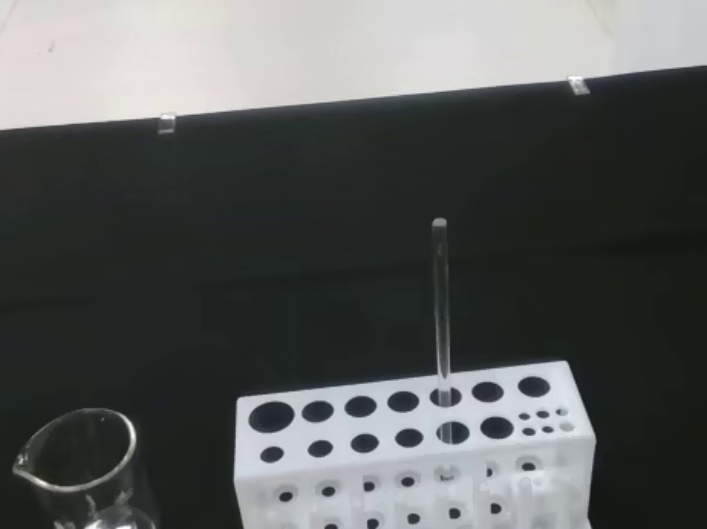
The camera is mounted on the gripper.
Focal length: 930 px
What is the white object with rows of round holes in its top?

It is a test tube rack.

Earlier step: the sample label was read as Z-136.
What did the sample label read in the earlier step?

The sample label read Z-136.

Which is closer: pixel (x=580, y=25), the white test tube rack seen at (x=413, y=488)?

the white test tube rack seen at (x=413, y=488)

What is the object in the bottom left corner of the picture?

A clear glass beaker

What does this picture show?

A white plastic rack with round holes holds a thin clear rod, with a glass beaker nearby, against a black backdrop.

